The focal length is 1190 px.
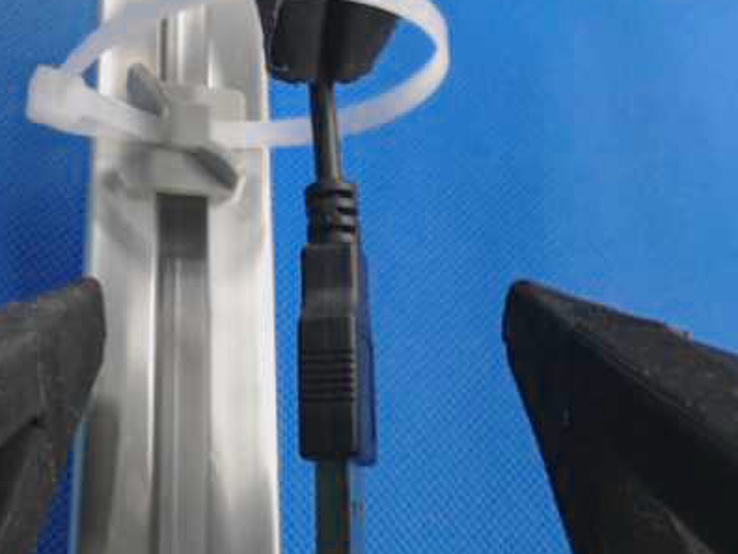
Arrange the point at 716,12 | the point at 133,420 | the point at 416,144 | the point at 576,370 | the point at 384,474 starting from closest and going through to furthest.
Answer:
1. the point at 576,370
2. the point at 133,420
3. the point at 384,474
4. the point at 416,144
5. the point at 716,12

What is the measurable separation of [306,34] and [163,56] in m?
0.052

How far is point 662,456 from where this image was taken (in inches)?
4.24

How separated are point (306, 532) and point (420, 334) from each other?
0.143ft

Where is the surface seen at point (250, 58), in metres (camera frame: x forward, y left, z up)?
(0.206, 0.021, 0.038)

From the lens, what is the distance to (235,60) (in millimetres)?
205

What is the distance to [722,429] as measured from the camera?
0.097 metres

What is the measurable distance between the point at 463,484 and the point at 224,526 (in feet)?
0.185

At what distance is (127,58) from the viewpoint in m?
0.195

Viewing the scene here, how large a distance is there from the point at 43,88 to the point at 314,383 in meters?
0.065

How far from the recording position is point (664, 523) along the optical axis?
124 mm

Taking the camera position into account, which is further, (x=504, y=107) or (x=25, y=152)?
(x=504, y=107)

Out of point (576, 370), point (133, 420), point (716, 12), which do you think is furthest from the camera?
point (716, 12)

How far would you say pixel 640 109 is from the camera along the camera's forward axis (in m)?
0.258

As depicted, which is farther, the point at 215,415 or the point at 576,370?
the point at 215,415

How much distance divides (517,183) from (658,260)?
0.032m

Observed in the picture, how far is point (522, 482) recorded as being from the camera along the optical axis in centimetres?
21.2

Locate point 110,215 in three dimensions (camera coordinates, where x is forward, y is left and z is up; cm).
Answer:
(18.4, 4.0, 1.0)

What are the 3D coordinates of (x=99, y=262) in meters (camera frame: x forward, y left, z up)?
(0.181, 0.041, 0.002)

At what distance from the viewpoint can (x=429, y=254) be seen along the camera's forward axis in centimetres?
22.7

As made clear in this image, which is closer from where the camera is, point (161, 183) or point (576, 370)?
point (576, 370)

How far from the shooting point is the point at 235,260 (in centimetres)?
18.5

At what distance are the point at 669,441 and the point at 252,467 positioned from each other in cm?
7.8
